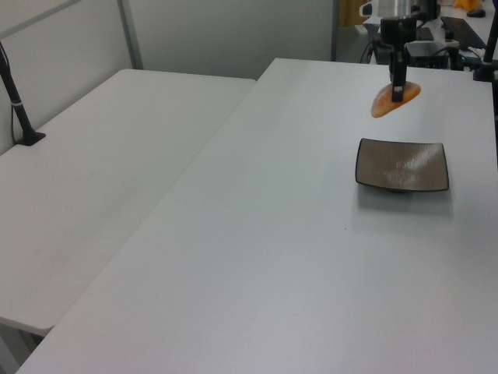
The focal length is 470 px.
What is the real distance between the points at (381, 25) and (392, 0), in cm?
6.2
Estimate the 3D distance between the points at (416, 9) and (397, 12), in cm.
4.0
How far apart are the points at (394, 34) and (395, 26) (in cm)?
1.6
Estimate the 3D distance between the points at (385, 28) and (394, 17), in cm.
2.9
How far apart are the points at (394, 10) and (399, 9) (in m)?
0.009
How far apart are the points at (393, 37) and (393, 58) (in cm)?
4.8
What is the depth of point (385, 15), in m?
1.002
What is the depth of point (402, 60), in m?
1.004
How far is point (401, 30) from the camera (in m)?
1.005
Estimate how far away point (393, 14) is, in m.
0.991
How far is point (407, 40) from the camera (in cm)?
101.4
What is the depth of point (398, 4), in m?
0.979
